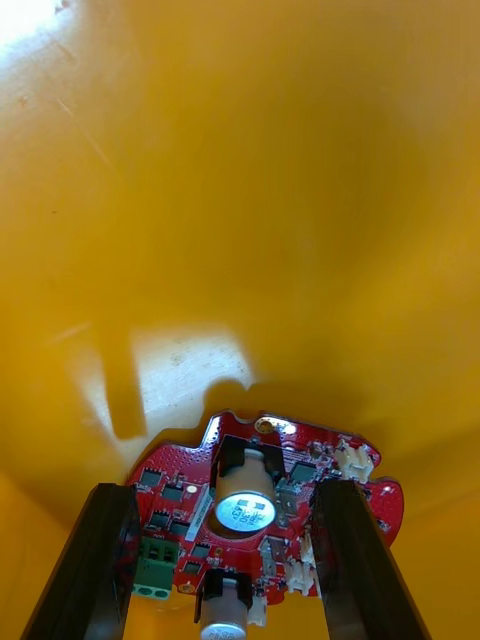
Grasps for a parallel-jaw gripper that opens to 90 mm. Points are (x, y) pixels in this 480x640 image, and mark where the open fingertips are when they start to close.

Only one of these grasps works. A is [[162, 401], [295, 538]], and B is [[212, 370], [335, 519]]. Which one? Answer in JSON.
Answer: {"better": "A", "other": "slips"}

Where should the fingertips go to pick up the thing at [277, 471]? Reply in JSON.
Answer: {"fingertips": [[175, 483], [322, 469]]}

